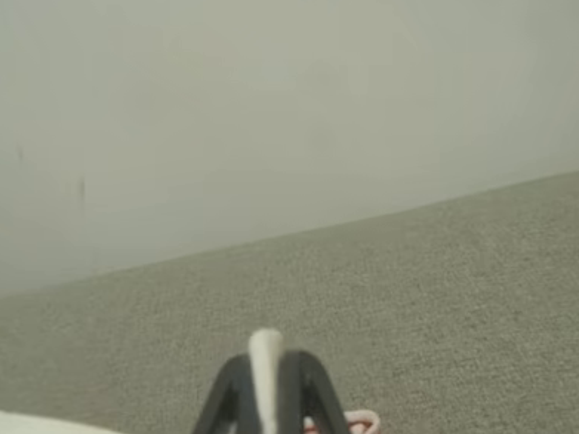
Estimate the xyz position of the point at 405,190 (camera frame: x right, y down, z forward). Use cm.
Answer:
(8.3, -1.9, 53.1)

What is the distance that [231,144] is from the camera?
519 millimetres

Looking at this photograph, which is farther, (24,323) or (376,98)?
(376,98)

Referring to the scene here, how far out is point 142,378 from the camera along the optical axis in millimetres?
281

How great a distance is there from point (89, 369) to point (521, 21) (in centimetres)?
35.2

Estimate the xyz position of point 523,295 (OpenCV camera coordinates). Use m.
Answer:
(0.092, 0.030, 0.283)

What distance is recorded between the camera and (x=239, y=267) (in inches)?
14.23

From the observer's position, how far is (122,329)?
1.051 ft

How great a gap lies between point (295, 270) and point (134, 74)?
22.1 cm

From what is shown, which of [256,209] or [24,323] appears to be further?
[256,209]

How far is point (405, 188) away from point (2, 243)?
0.301 meters

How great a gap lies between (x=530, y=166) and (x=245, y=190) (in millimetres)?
203

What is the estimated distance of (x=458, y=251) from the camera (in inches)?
13.07

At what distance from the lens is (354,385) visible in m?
0.252

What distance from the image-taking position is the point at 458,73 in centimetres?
49.9

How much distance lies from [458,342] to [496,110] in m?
0.283

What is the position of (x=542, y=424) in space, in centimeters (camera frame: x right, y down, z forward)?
(7.9, 6.4, 21.7)

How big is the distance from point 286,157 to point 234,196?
4.7cm

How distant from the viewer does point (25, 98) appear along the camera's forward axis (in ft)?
1.664

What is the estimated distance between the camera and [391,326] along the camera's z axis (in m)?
0.281
